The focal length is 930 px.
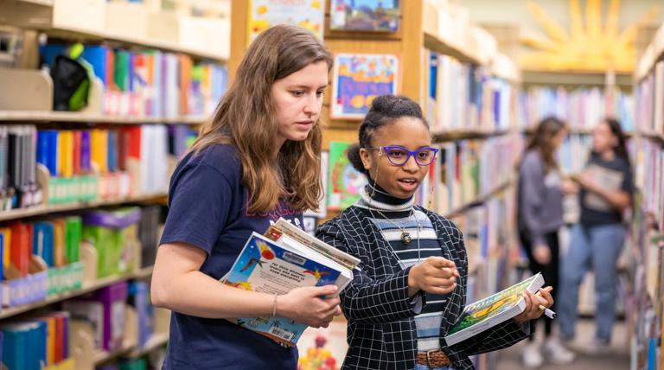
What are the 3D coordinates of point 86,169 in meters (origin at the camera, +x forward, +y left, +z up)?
(4.38, 1.15, 0.07)

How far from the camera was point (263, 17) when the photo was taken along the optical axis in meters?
3.10

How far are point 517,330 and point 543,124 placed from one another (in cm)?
449

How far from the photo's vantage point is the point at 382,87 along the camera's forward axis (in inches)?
121

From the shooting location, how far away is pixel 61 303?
4.64 meters

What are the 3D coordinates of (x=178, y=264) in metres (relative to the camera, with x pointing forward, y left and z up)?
(1.69, 0.28, -0.14)

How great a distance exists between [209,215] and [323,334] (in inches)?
52.5

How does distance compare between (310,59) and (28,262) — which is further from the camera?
(28,262)

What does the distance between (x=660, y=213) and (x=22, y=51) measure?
2935 mm

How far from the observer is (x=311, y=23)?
306 centimetres

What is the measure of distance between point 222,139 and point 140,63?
3.28 m

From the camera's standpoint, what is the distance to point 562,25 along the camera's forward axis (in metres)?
9.39

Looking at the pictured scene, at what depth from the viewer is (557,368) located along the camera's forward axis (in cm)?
627

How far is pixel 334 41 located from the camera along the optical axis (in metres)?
3.14

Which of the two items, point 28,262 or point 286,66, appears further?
point 28,262

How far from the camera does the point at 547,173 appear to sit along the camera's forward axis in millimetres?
6219

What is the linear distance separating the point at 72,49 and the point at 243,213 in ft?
9.66

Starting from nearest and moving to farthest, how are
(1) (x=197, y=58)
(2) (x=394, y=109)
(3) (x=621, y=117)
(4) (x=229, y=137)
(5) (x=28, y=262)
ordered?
(4) (x=229, y=137), (2) (x=394, y=109), (5) (x=28, y=262), (1) (x=197, y=58), (3) (x=621, y=117)

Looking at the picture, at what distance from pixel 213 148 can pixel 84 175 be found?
278 cm

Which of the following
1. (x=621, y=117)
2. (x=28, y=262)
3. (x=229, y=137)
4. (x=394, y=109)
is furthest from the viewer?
(x=621, y=117)

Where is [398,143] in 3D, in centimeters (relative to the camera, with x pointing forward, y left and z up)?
(209, -15, 9)

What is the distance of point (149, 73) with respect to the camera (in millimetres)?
4980

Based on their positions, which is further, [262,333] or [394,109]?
[394,109]
